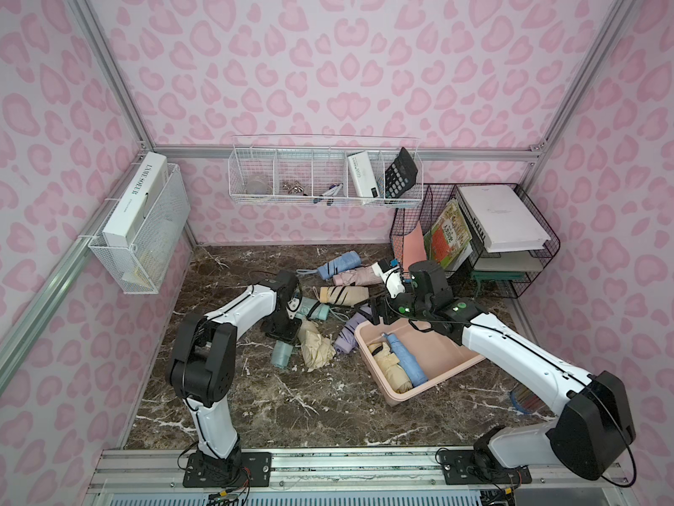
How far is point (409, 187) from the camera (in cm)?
91.5
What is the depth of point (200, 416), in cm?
55.1
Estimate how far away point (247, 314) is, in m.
0.573
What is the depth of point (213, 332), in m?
0.536
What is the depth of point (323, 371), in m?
0.906
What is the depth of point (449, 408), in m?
0.843
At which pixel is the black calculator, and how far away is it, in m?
(399, 176), 0.935 m
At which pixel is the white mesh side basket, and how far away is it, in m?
(133, 246), 0.697 m
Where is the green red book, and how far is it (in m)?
(450, 235), 1.031 m
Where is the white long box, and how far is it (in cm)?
(120, 230), 66.4 cm
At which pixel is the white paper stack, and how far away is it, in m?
(504, 222), 0.950 m
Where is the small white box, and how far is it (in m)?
(362, 169), 0.929 m
